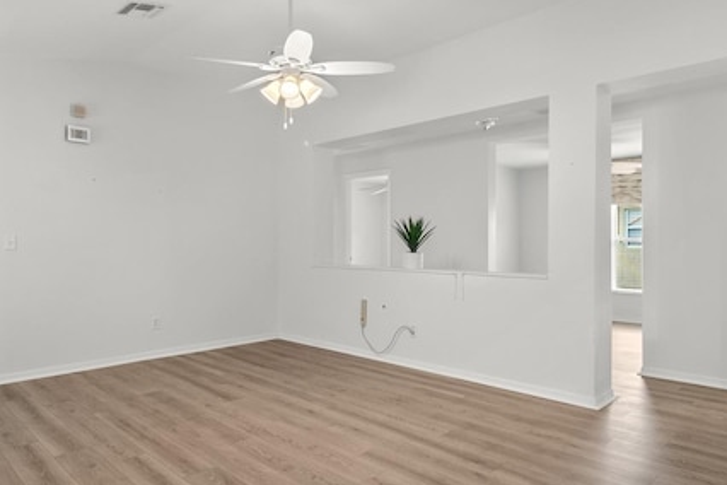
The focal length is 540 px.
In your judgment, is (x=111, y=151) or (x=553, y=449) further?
(x=111, y=151)

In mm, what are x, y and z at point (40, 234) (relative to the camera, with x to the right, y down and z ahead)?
(-2815, -64, 4592)

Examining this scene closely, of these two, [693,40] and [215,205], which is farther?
[215,205]

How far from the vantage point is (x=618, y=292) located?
807cm

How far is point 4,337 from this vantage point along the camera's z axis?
435cm

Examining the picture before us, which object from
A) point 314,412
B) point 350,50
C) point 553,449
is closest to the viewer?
point 553,449

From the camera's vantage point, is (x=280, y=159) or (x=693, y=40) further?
(x=280, y=159)

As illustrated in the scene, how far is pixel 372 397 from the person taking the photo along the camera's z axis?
401 cm

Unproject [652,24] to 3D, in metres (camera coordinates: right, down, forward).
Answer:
(1.83, -1.38, 3.58)

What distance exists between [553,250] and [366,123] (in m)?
2.27

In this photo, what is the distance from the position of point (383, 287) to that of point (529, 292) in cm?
157

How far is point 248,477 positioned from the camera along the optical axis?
2612mm

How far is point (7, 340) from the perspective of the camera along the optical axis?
437 cm

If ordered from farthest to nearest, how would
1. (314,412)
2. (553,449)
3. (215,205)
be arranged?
(215,205) → (314,412) → (553,449)

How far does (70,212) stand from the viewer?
4759mm

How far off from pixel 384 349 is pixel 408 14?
9.69 ft

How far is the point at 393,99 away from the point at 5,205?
3480 mm

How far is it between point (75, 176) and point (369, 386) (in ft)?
10.5

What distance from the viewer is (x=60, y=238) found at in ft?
15.4

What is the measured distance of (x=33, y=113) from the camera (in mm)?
4561

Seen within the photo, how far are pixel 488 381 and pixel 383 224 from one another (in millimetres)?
5647

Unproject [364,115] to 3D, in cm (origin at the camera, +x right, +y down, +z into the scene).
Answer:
(0, -124, 538)

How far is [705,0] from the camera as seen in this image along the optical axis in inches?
133
